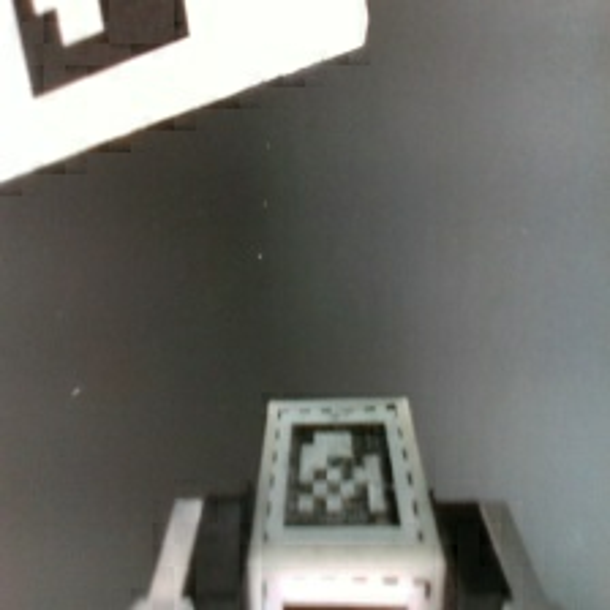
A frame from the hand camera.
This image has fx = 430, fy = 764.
How much is the distance from the marker board located at column 164, row 69 to the point at column 47, row 34? Don't use digits. -> three centimetres
How much is the distance from the point at column 434, row 279 to the point at column 232, row 148? Don't use digits. -> seven centimetres
How much is the distance from the point at column 66, row 85 to the point at column 575, row 388? Don't use digits. -> seventeen centimetres
How much is the distance from the point at column 472, row 211 to the point at column 434, row 298? Don't use digits. -> two centimetres
What's the z-distance of the marker board located at column 164, row 69 from the camera? Don't use digits. -> thirteen centimetres
